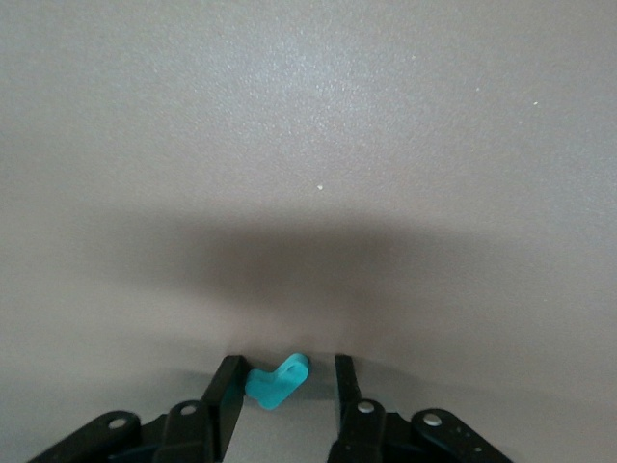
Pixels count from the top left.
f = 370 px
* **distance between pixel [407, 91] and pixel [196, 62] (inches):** 3
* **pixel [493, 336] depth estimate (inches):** 6
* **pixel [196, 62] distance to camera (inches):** 5
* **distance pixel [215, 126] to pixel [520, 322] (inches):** 6
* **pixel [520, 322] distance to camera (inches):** 6
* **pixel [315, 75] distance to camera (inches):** 5
